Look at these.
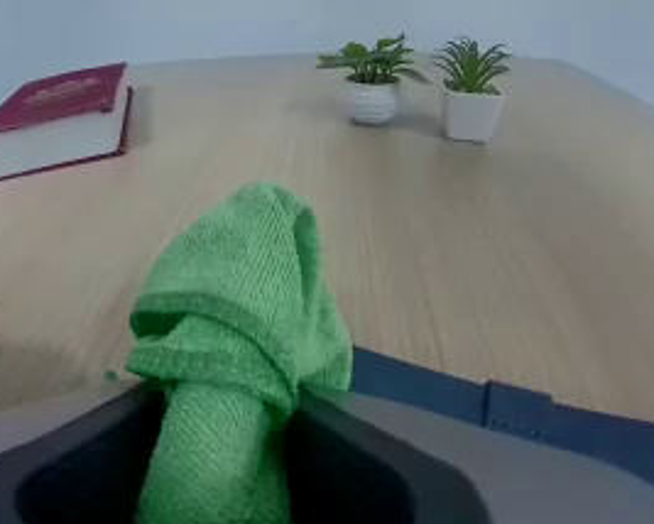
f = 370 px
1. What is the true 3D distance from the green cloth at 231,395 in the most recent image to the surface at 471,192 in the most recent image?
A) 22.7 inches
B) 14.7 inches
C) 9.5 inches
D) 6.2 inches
C) 9.5 inches
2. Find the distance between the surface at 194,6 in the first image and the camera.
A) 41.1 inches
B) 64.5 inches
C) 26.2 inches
C) 26.2 inches
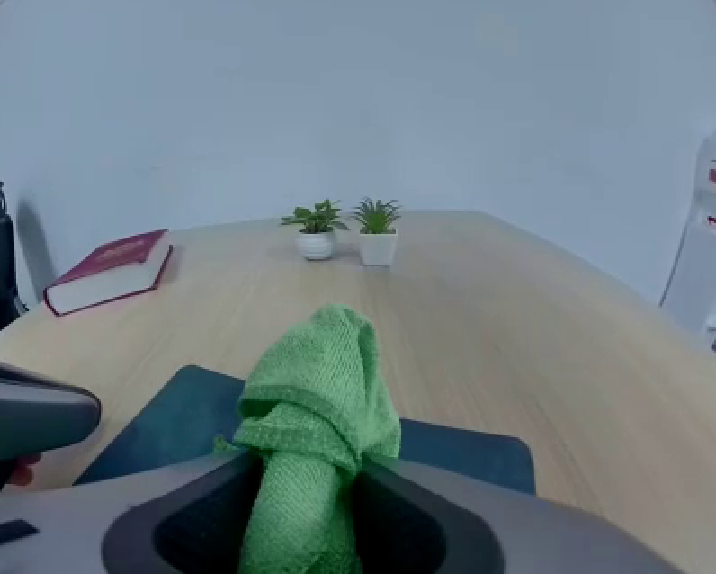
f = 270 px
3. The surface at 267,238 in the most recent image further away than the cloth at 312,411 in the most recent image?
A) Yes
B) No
A) Yes
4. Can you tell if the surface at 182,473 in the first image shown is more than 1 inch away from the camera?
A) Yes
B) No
A) Yes
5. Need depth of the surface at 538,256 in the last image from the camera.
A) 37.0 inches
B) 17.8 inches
B) 17.8 inches
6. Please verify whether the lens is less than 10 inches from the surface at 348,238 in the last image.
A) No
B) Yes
A) No
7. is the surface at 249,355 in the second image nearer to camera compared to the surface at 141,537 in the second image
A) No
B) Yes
A) No
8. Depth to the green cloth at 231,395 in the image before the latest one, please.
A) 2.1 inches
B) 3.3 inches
B) 3.3 inches
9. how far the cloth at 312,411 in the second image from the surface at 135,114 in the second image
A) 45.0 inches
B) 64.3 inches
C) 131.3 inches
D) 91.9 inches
A) 45.0 inches
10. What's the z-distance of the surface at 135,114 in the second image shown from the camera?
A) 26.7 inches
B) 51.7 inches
A) 26.7 inches
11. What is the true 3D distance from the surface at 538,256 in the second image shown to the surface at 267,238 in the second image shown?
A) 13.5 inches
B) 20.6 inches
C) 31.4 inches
B) 20.6 inches
